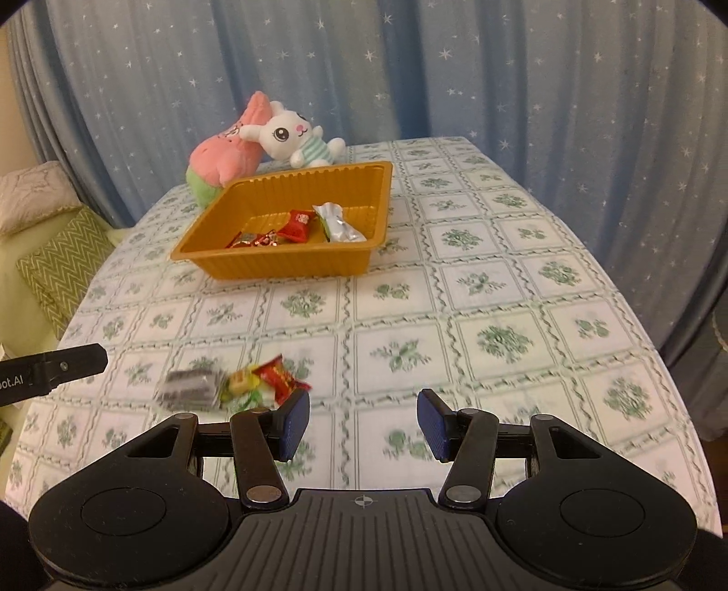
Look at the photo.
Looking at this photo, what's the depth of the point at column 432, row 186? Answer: Roughly 53.2 cm
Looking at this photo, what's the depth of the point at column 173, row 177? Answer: Roughly 101.1 cm
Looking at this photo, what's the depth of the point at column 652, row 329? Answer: Roughly 96.8 cm
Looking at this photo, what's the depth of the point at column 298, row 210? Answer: Roughly 51.9 cm
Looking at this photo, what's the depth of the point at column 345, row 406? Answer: Roughly 27.8 cm
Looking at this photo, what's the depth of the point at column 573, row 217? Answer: Roughly 80.8 cm
